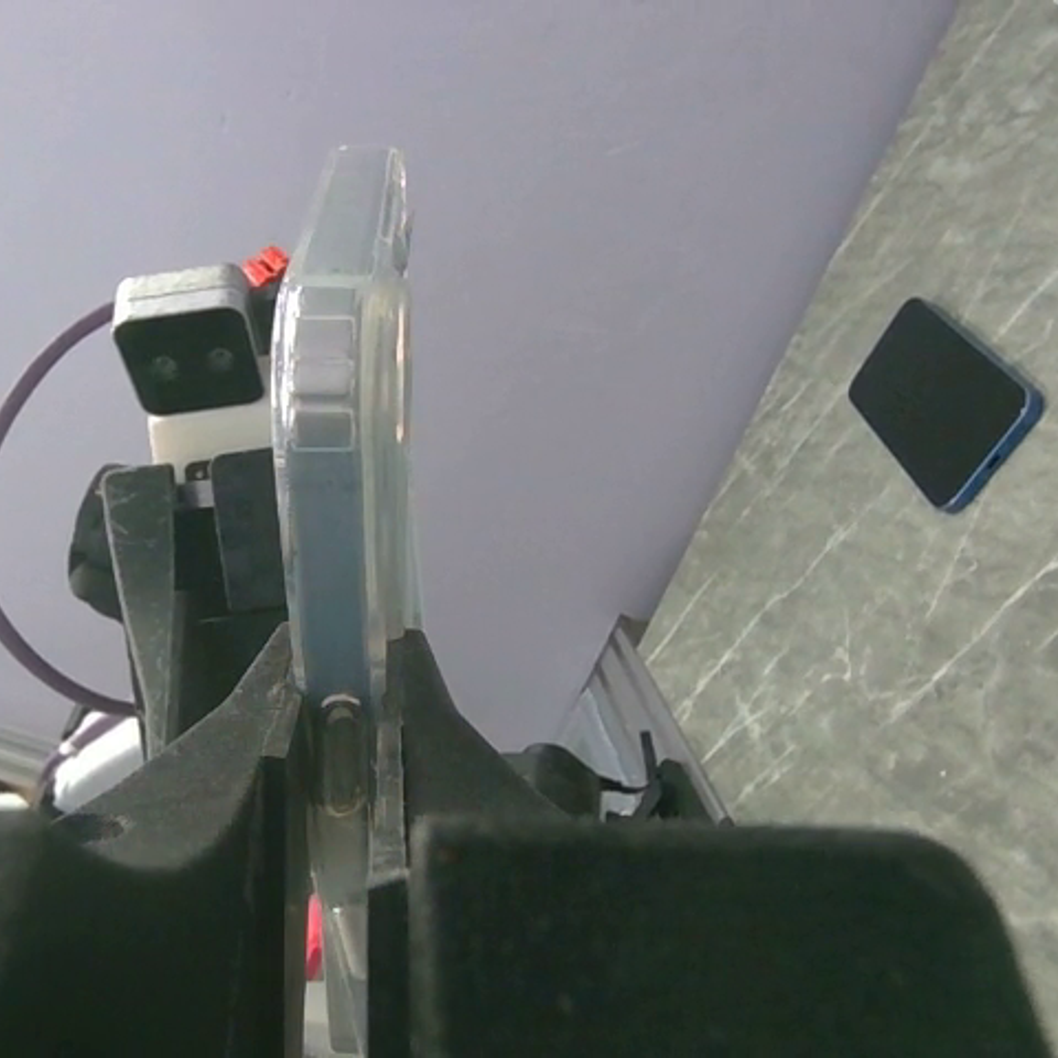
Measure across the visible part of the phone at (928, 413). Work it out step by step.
Real size ≈ 7.1 cm
Edges: (895, 457), (982, 346)
Size in the image = √((982 - 895)² + (457 - 346)²) = 141 px
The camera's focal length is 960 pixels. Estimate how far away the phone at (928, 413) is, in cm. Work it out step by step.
Distance = focal length · real size / size in the image = 960 · 7.1 / 141 = 48.3 cm
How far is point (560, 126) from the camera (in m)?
0.704
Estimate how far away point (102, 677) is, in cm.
84.6
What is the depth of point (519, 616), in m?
0.831
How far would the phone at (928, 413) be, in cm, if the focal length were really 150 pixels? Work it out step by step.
Distance = focal length · real size / size in the image = 150 · 7.1 / 141 = 7.6 cm
